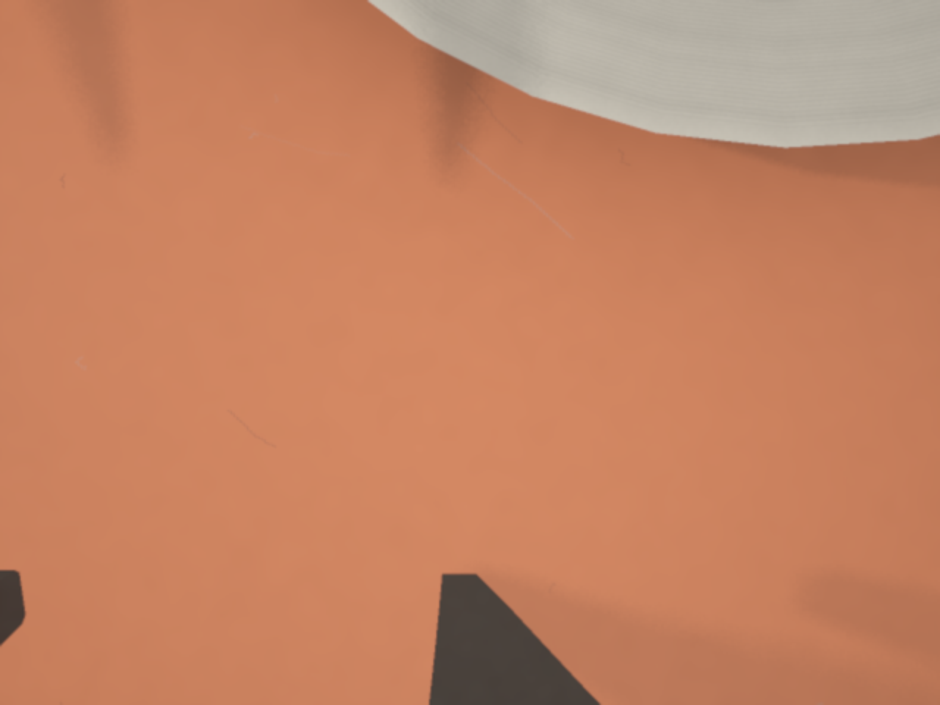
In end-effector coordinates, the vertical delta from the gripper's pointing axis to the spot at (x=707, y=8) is 4 in up.
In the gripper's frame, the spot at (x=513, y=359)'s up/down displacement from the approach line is 1 in up.
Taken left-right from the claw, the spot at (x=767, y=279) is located 4 in to the right.
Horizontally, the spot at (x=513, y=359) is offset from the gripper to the right.
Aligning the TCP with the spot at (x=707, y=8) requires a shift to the right.
